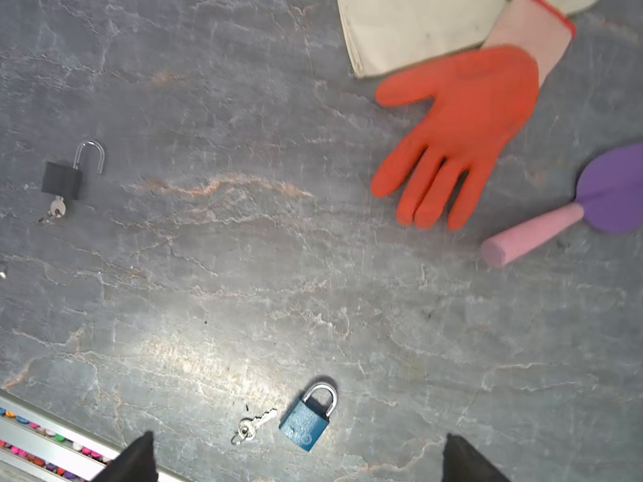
Which is the farther of the orange glove and the big blue padlock from the gripper's fingertips?
Answer: The orange glove
The purple trowel vs. the key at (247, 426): which is farther from the gripper fingertips?
Answer: The purple trowel
